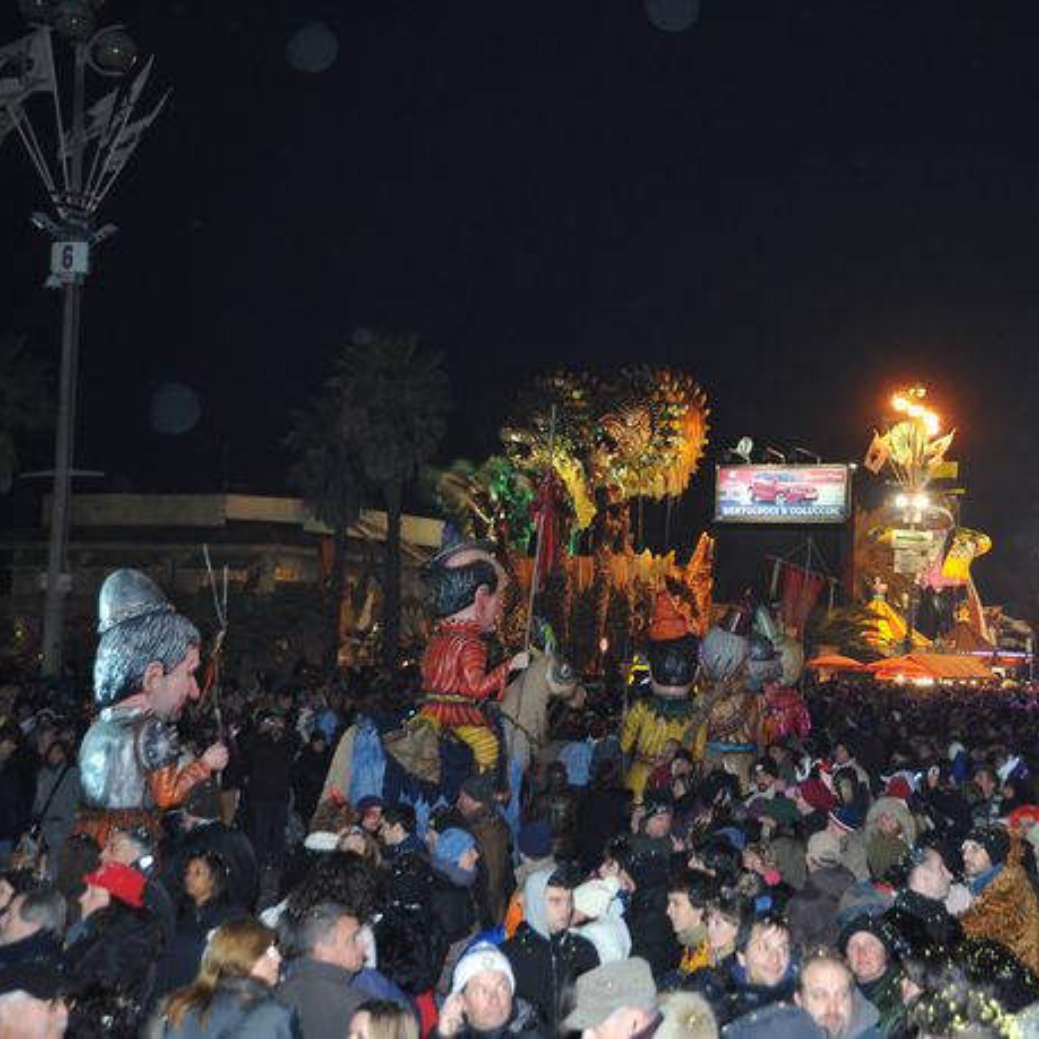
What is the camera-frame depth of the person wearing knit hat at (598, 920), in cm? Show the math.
Edges: (590, 878), (609, 962)
Real span across the line of sight ≈ 35.6 cm
Apparent span = √((609 - 590)² + (962 - 878)²) = 86 px
Focal length ≈ 1560 px
Depth = focal length × real span / apparent span = 1560 × 35.6 / 86 = 645.8 cm
